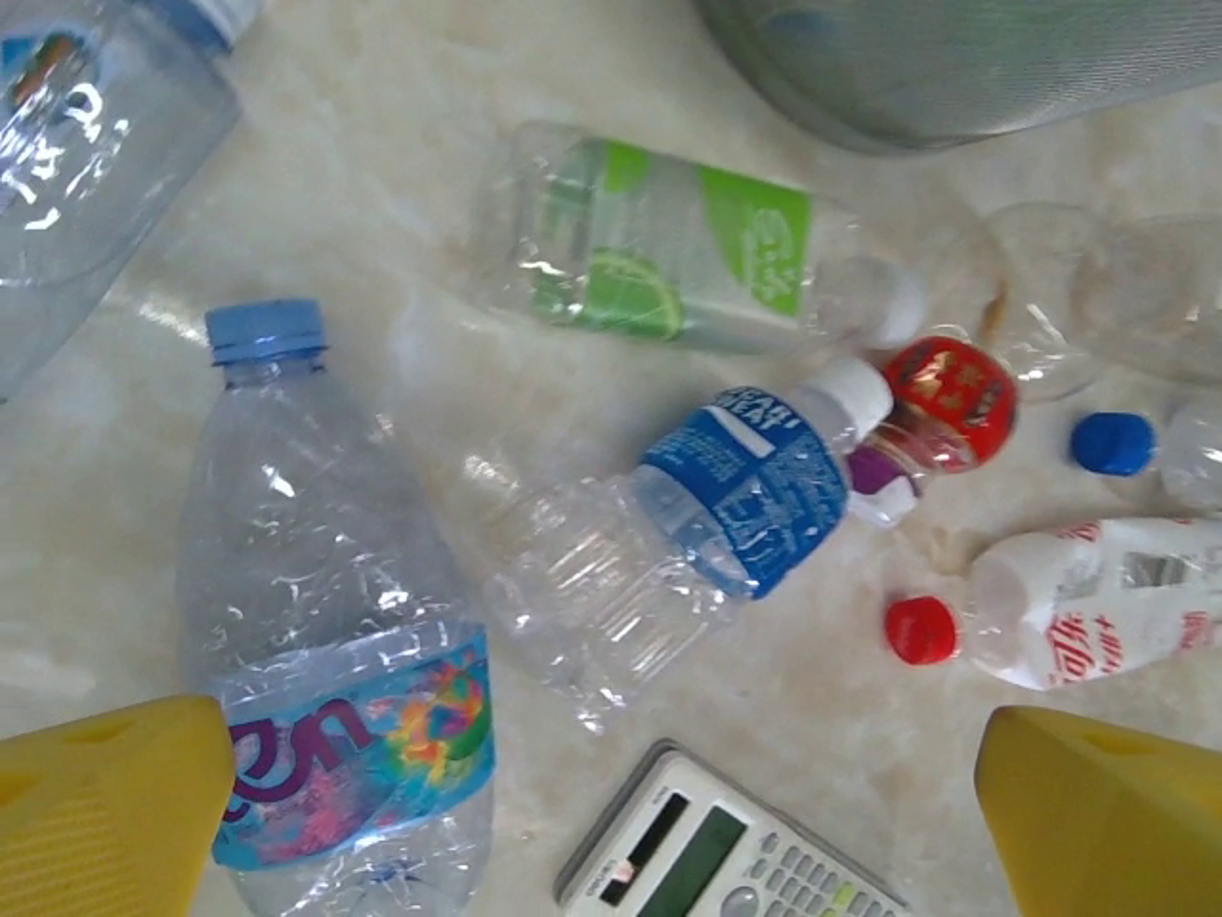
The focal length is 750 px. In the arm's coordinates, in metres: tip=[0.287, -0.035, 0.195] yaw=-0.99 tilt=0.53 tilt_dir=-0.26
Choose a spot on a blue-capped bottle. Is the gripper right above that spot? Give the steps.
Blue-capped bottle: at (325, 631)
Spot straight below the gripper: (407, 524)
Error right in the image ~ -0.026 m
Error up in the image ~ -0.026 m
Image right, in the arm's axes = (cos(yaw), sin(yaw)) = (cos(-0.99), sin(-0.99)) = (0.549, -0.836)
Image up, in the arm's axes = (-sin(yaw), cos(yaw)) = (0.836, 0.549)
Move = error right * image right + error up * image up = -0.026 * (0.549, -0.836) + (-0.026) * (0.836, 0.549) = (-0.036, 0.007) m
Goal = tip + move = (0.287, -0.035) + (-0.036, 0.007) = (0.251, -0.028) m
Length of the move = sqrt((-0.036)**2 + 0.007**2) = 0.037 m
Lined up (within 0.02 m)? 0.037 >= 0.02, so no
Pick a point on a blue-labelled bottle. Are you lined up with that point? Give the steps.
Blue-labelled bottle: at (736, 486)
Spot straight below the gripper: (407, 524)
Error right in the image ~ 0.098 m
Error up in the image ~ 0.011 m
Image right, in the arm's axes = (cos(yaw), sin(yaw)) = (cos(-0.99), sin(-0.99)) = (0.549, -0.836)
Image up, in the arm's axes = (-sin(yaw), cos(yaw)) = (0.836, 0.549)
Move = error right * image right + error up * image up = 0.098 * (0.549, -0.836) + 0.011 * (0.836, 0.549) = (0.063, -0.076) m
Goal = tip + move = (0.287, -0.035) + (0.063, -0.076) = (0.350, -0.111) m
Length of the move = sqrt(0.063**2 + (-0.076)**2) = 0.099 m
Lined up (within 0.02 m)? 0.099 >= 0.02, so no
